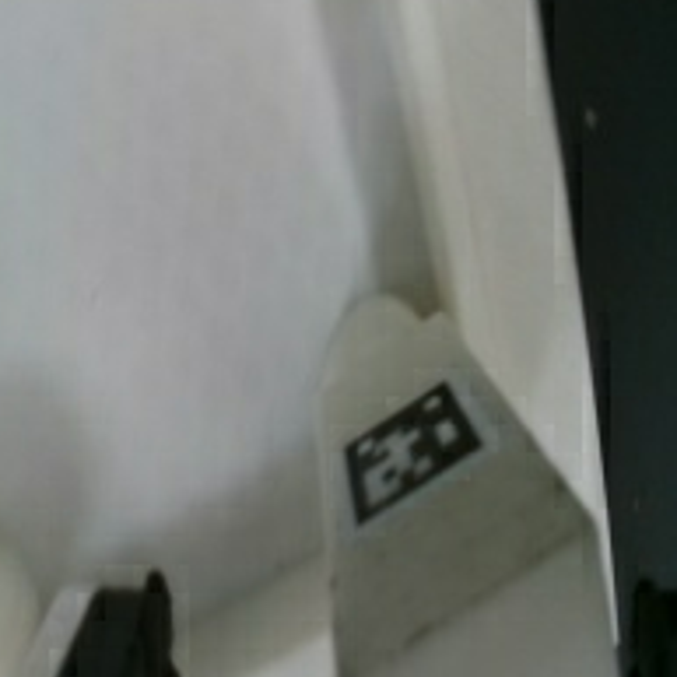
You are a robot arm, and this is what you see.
- Find the real distance, not the image one, between the spot at pixel column 464, row 668 and the spot at pixel column 408, row 233. Tell me briefly.
- Around 8.6 centimetres.
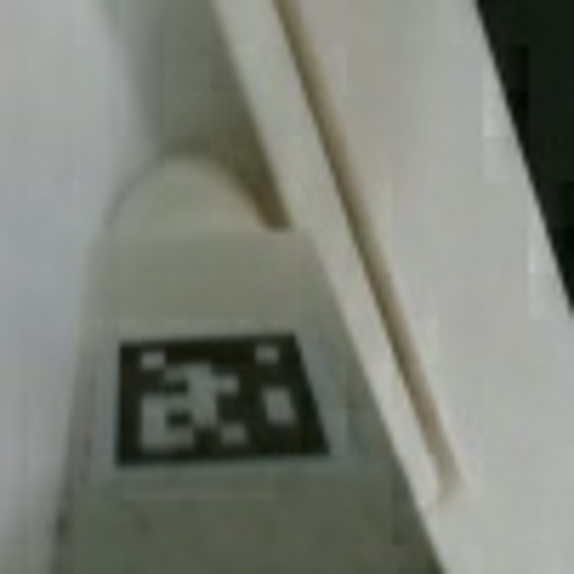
- Find the real distance, not the image one, between the spot at pixel column 53, row 252 and the spot at pixel column 451, row 559. Tell me briefly.
- Around 6.7 centimetres.
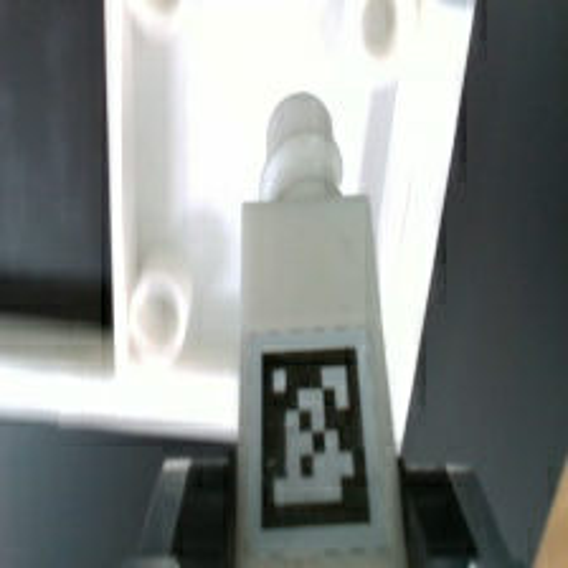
- Find the real distance, not the image one, between the spot at pixel column 234, row 221 and the spot at pixel column 216, row 95. Tell me briefly.
- Around 4.6 centimetres.
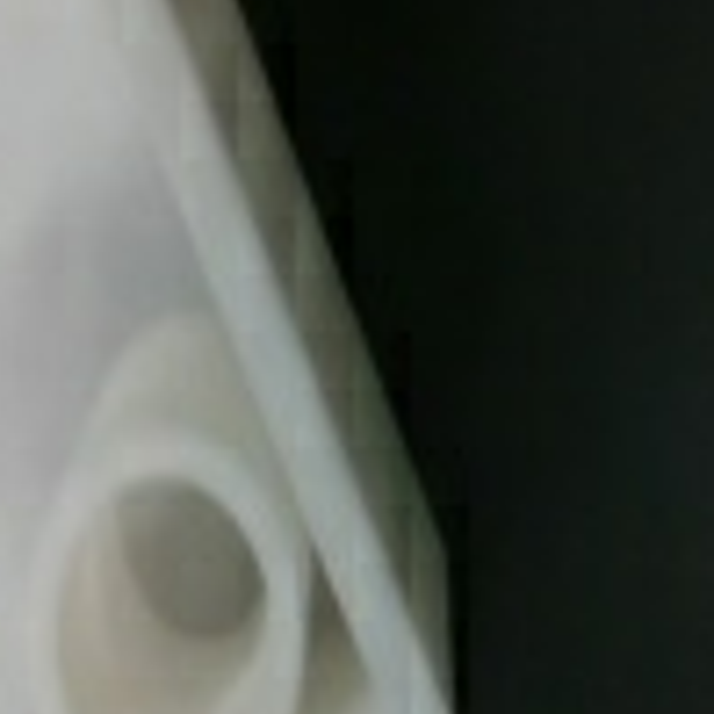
- Find the real distance, not the image one, between the spot at pixel column 248, row 472 and the spot at pixel column 573, row 335. Tell me briefly.
- Around 4.8 centimetres.
